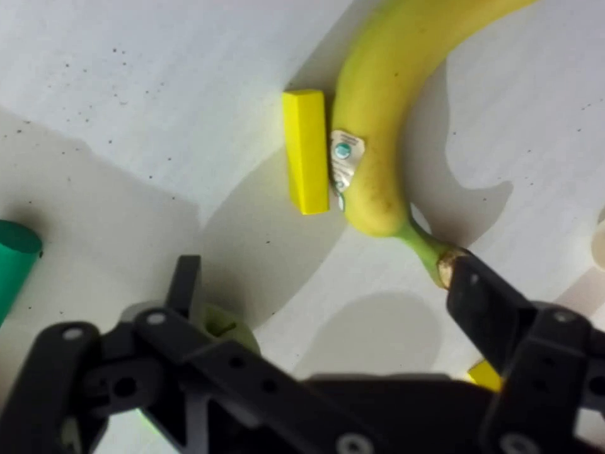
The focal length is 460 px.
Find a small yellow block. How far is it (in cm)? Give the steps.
Pixel: (304, 106)
Opposite edges: (302, 90), (311, 214)
Size in pixels = sqrt((311 - 302)^2 + (214 - 90)^2) = 124 px
True size ≈ 6.2 cm
Depth = focal length * true size / size in pixels = 460 * 6.2 / 124 = 23.0 cm
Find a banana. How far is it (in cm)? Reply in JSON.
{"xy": [416, 29], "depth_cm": 20.9}
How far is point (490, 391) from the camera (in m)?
0.094
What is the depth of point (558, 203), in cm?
28.5
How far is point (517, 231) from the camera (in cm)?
28.8
